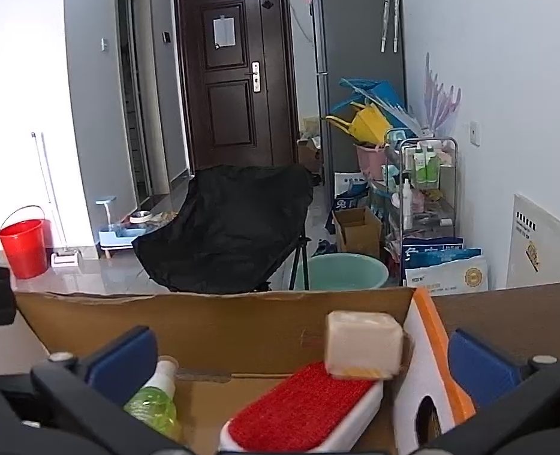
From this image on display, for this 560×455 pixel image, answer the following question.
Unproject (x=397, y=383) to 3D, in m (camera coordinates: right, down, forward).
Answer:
(0.073, 0.098, 0.262)

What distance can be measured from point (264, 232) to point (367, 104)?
1.239 meters

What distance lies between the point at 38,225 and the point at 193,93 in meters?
2.400

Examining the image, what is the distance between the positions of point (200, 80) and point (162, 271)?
3.399m

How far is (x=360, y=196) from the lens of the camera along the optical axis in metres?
2.538

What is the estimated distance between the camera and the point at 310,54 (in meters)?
4.173

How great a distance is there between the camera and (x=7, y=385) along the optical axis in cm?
7.8

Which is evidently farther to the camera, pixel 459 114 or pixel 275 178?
pixel 459 114

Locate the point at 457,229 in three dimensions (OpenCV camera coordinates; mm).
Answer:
(760, 8, 1820)

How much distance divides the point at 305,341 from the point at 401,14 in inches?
105.99

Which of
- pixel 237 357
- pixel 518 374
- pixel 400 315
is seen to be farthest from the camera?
pixel 237 357

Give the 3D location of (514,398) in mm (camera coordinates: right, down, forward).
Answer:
(43, 32, 70)

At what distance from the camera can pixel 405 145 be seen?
68.33 inches

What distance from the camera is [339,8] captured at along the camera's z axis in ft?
8.248

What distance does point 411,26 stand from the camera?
2305 millimetres

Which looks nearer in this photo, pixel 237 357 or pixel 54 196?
pixel 237 357

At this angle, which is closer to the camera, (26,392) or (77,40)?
(26,392)

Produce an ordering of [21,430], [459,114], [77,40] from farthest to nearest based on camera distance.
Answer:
[77,40], [459,114], [21,430]

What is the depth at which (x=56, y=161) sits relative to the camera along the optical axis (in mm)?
2430

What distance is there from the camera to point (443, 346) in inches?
8.29

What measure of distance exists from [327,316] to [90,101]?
2770 mm

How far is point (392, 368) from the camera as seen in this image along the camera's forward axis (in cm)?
25.0

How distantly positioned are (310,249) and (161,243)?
1.051 meters
